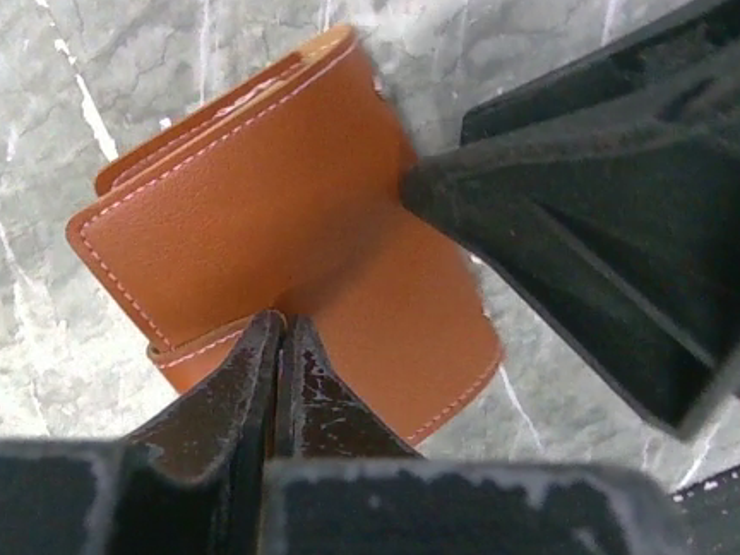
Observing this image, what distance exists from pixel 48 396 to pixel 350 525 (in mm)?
173

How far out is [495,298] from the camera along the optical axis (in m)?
0.207

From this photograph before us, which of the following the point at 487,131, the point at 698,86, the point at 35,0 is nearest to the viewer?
the point at 698,86

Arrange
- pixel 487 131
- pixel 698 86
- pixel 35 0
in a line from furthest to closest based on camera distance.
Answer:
pixel 487 131 > pixel 35 0 > pixel 698 86

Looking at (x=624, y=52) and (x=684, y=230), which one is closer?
(x=684, y=230)

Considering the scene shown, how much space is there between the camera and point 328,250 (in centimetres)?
16.0

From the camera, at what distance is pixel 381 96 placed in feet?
0.519

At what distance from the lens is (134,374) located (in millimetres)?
184

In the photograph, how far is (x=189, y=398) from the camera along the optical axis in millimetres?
95

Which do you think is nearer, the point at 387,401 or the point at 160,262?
the point at 160,262

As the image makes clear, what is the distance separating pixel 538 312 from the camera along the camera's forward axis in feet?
0.488

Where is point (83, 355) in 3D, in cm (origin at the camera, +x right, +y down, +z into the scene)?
(-7.8, 2.1, 17.8)

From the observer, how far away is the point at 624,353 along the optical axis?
13.5 centimetres

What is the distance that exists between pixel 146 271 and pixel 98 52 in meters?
0.051

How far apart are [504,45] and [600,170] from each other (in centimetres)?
7.0

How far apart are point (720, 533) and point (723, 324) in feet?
0.722

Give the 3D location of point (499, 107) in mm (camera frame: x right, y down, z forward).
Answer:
(31, -41, 164)

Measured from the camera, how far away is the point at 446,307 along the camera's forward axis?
18.2cm

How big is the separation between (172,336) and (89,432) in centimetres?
5.8

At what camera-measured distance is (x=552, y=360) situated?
0.738ft

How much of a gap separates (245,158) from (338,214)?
2.6 centimetres

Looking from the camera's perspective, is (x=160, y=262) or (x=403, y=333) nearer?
(x=160, y=262)

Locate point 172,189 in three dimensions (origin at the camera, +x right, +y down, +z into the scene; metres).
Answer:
(-0.043, -0.019, 0.141)
